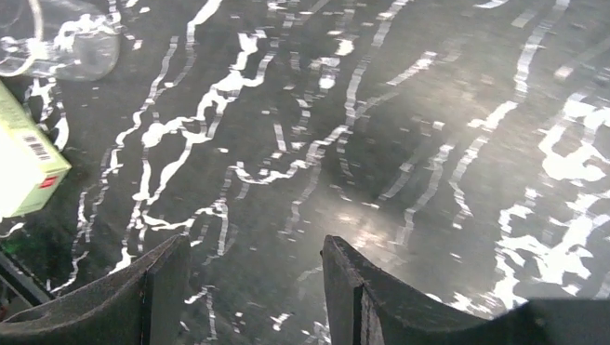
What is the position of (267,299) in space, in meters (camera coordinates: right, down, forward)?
(-0.027, 0.090, 0.278)

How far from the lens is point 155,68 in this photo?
0.280 metres

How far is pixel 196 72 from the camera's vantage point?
27.2 cm

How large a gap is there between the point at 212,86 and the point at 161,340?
0.197m

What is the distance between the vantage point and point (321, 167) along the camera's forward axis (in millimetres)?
256

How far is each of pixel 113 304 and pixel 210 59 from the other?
0.712 ft

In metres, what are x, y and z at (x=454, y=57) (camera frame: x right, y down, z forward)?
(0.080, -0.062, 0.229)

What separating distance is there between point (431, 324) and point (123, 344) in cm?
5.9

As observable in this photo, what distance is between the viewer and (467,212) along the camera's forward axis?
0.236 m

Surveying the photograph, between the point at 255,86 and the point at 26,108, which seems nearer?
the point at 255,86

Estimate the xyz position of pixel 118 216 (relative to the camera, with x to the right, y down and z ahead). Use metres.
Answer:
(-0.147, 0.034, 0.306)

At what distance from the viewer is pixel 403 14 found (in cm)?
23.3

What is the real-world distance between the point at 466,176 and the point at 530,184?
1.27 inches

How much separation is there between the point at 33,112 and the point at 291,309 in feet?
0.856

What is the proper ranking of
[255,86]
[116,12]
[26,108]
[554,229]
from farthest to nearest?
[26,108]
[116,12]
[255,86]
[554,229]

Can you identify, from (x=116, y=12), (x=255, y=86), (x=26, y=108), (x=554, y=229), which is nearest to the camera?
(x=554, y=229)

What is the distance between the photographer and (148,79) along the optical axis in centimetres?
28.3

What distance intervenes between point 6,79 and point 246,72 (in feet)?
0.719

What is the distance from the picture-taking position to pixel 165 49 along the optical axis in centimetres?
27.6

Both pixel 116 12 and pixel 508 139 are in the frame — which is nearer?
pixel 508 139

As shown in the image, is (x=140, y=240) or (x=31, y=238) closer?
(x=140, y=240)

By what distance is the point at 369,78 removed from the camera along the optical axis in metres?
0.242

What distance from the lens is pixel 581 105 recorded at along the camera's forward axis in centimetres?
21.5
